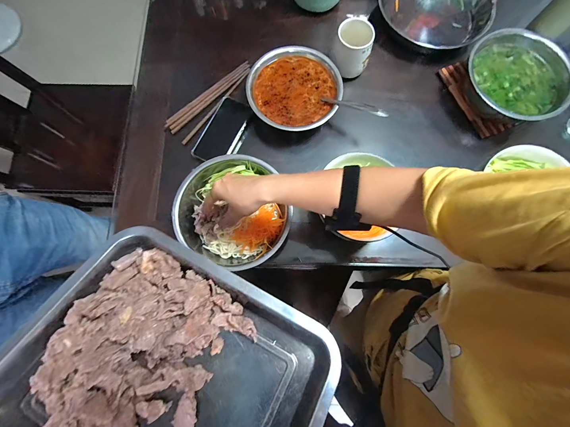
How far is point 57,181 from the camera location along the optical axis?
3.787 feet

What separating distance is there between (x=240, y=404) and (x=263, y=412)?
0.025m

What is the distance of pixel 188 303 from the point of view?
0.270 metres

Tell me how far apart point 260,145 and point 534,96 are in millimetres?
636

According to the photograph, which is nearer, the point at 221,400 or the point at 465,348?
the point at 465,348

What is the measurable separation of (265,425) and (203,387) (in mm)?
71

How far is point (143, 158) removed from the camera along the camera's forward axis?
57.6 centimetres

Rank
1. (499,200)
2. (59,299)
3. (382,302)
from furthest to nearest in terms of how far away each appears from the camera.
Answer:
(382,302) > (59,299) > (499,200)

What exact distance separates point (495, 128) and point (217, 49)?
2.422 ft

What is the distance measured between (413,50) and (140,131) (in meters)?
0.700

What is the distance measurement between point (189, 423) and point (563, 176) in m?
0.378

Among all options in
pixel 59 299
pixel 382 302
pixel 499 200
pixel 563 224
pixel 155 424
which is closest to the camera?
pixel 563 224

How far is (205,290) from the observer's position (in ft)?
0.958

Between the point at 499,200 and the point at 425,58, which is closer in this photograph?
the point at 499,200

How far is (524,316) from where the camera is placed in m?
0.195

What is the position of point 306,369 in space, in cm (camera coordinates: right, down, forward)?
(2.3, 16.9, 27.6)

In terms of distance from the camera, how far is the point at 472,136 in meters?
0.608

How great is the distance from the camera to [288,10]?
0.693 meters

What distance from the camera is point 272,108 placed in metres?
0.564

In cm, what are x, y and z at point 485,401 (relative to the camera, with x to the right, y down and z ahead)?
(15.1, 14.2, 19.2)

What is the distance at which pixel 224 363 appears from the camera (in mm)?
272

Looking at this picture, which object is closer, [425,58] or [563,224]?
[563,224]

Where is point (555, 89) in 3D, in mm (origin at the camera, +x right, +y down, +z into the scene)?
(608, -278, 572)
